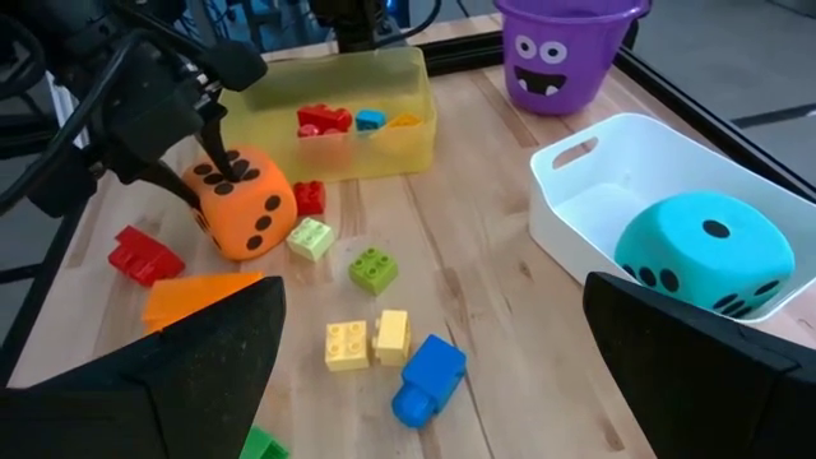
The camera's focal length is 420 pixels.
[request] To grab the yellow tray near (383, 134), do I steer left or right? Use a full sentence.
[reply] In the photo, the yellow tray near (383, 134) is found to the left of the gripper.
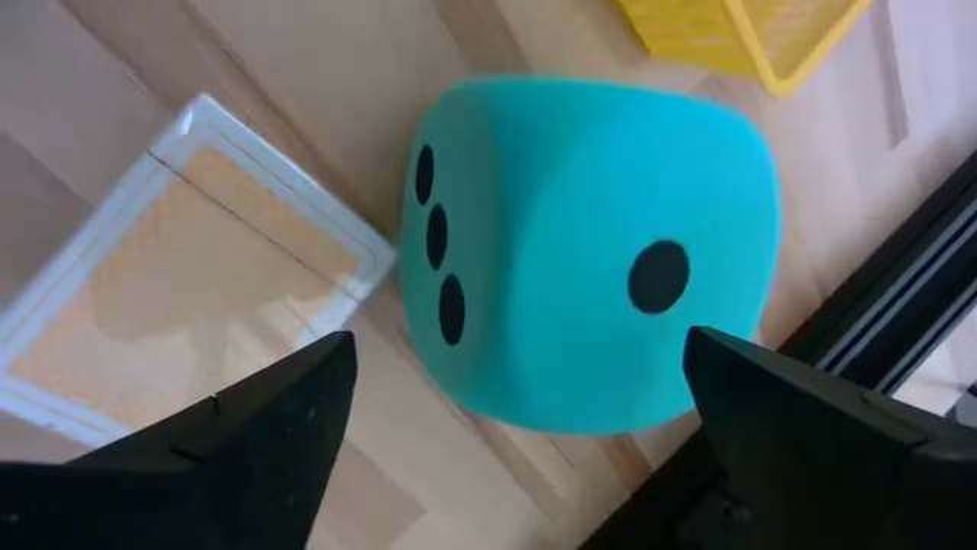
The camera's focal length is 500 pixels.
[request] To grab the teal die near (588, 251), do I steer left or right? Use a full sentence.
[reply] In the photo, the teal die near (588, 251) is found to the right of the gripper.
